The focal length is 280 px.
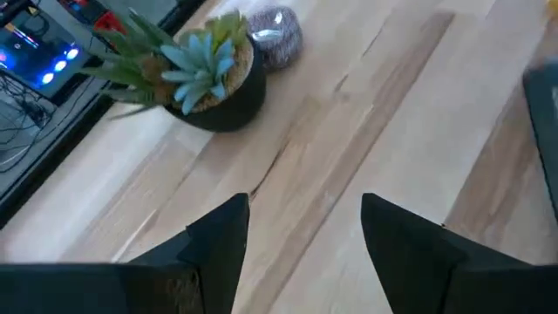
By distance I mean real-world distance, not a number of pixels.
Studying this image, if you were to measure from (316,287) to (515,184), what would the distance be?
172 millimetres

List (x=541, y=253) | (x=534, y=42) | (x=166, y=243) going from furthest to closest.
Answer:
(x=534, y=42)
(x=541, y=253)
(x=166, y=243)

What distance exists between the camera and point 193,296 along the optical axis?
0.186ft

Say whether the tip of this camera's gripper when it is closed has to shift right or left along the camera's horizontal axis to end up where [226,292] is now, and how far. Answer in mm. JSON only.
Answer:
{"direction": "left", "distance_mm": 26}

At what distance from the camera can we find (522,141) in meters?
0.227

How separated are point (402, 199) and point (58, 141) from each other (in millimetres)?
415

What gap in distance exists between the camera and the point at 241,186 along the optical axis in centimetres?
27.1

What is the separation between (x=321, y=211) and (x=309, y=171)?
0.137ft

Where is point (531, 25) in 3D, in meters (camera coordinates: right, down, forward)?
(0.248, -0.133, 0.278)

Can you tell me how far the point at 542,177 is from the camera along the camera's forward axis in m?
0.212

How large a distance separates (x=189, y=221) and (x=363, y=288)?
158 millimetres

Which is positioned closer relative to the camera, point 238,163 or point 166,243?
point 166,243

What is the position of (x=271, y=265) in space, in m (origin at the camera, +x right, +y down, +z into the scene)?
(-0.008, 0.084, 0.224)

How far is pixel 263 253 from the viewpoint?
0.755 ft

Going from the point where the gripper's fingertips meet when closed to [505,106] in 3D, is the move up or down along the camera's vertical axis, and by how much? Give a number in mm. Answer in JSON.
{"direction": "up", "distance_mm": 66}

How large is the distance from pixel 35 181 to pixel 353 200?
0.389 m

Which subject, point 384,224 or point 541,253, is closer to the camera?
point 384,224

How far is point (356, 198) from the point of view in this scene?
0.241m

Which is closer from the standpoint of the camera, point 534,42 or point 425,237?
point 425,237

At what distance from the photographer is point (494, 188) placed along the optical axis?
0.713 feet

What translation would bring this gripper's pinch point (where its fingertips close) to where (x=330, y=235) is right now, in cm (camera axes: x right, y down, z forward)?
(3.0, 4.2, 11.8)

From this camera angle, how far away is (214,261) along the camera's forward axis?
0.068 meters

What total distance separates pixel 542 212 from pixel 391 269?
0.197 meters

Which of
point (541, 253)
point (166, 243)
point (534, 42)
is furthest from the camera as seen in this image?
point (534, 42)

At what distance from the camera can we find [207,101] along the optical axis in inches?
10.15

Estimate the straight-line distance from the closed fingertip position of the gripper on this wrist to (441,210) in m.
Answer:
0.160

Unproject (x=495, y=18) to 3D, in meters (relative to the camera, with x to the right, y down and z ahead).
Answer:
(0.232, -0.153, 0.302)
